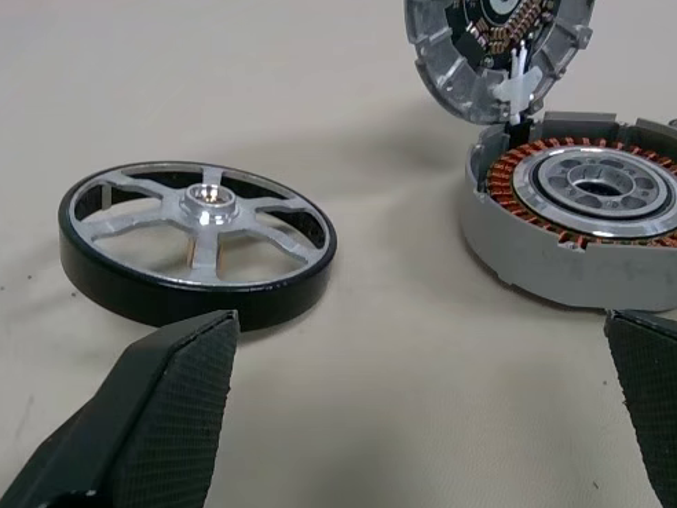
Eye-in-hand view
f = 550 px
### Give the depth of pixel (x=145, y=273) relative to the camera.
About 5.8 inches

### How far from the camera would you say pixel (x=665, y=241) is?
About 6.3 inches

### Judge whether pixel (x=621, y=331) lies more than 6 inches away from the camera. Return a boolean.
False

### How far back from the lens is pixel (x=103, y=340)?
About 6.6 inches

